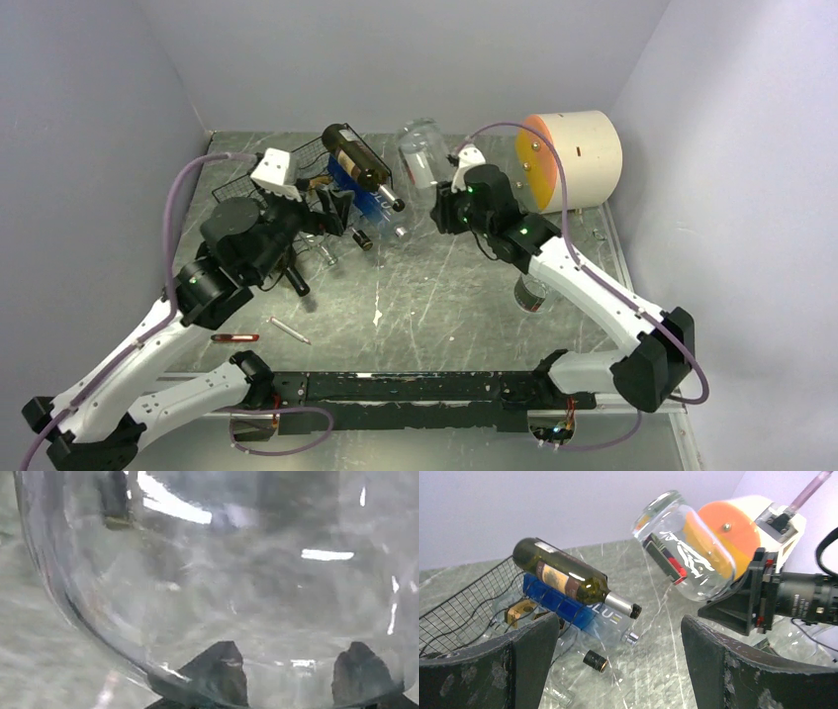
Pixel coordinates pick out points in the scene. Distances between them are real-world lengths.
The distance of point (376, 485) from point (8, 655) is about 37.0 cm.
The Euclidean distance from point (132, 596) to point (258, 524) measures 3.2 cm.
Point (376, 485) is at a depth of 11.2 cm.
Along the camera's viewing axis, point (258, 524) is 11.2 cm out.
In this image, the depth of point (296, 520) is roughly 11.1 cm.
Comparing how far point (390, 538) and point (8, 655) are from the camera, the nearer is point (390, 538).
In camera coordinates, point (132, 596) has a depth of 11.8 cm.
